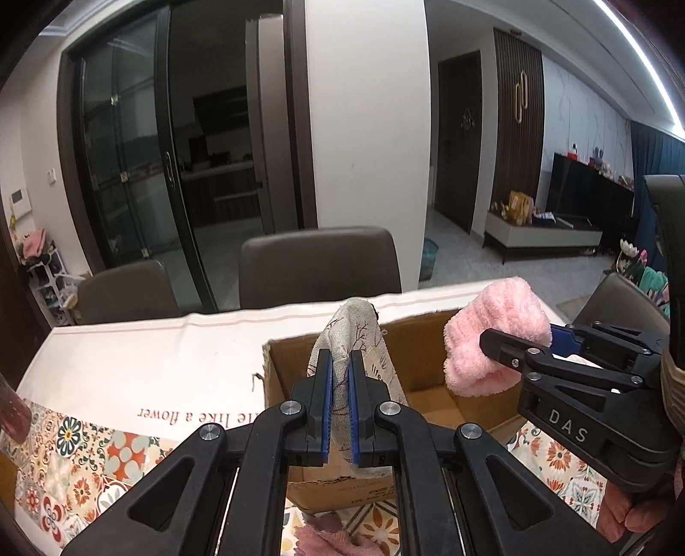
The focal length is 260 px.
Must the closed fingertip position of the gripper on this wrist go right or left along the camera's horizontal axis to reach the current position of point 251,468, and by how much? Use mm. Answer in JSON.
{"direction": "left", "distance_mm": 20}

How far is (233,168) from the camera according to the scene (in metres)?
2.707

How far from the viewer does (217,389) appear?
0.365 m

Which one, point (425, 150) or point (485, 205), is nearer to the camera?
point (425, 150)

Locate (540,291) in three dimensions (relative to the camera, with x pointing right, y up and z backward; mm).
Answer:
(1670, -8, -1719)

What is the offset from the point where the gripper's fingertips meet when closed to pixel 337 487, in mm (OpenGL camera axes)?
(-1, -96, -9)

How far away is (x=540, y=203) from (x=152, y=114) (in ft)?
11.135

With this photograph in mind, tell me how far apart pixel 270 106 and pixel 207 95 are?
2224mm

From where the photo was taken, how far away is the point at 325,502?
171mm

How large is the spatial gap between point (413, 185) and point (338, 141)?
44.6 cm

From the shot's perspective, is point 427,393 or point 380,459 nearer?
point 380,459

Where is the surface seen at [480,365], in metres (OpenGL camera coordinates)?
(0.087, -0.046, -0.142)

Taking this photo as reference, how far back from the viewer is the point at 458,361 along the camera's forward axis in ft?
0.503

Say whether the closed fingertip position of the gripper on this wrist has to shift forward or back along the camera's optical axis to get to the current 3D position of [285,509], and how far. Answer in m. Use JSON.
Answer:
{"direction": "forward", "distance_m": 0.089}

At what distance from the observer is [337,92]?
3.066 ft

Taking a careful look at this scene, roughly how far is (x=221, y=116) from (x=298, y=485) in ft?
11.653

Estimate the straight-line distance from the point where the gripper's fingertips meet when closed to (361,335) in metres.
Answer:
0.019

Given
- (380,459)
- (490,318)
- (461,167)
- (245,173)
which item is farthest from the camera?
(245,173)

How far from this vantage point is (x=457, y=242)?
2.468 meters

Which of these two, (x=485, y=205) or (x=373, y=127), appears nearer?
(x=373, y=127)

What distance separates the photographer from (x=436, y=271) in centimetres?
202.7

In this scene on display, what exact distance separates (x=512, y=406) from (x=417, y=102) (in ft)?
4.268

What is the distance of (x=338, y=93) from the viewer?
0.937 metres

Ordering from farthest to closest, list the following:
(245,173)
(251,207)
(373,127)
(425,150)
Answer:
(251,207), (245,173), (425,150), (373,127)

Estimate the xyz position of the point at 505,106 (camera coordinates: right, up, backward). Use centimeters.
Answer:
(149.0, 165.7, -157.2)

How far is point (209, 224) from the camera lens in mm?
3026

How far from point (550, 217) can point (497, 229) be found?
0.672 m
